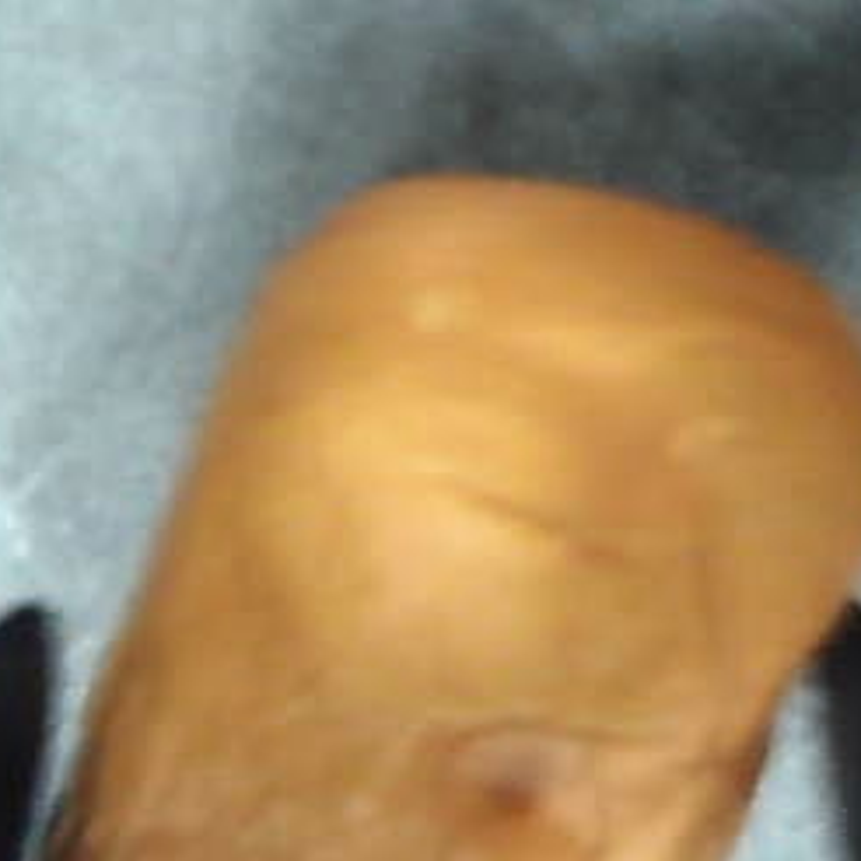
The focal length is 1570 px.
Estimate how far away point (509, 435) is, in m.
0.093
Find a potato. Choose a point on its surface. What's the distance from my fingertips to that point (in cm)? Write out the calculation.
Where the fingertips would meet: at (440, 650), depth ~ 12.3 cm
Potato: at (470, 453), depth ~ 9.4 cm
Ahead = object depth - fingertip depth = 9.4 - 12.3 = -2.9 cm
Right of the fingertips ~ 0.2 cm
Down from the fingertips ~ -1.9 cm
Distance = sqrt(ahead**2 + right**2 + down**2) = sqrt((-2.9)**2 + 0.2**2 + (-1.9)**2) = 3.5 cm
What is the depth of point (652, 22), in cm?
12.8
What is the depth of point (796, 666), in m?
0.101
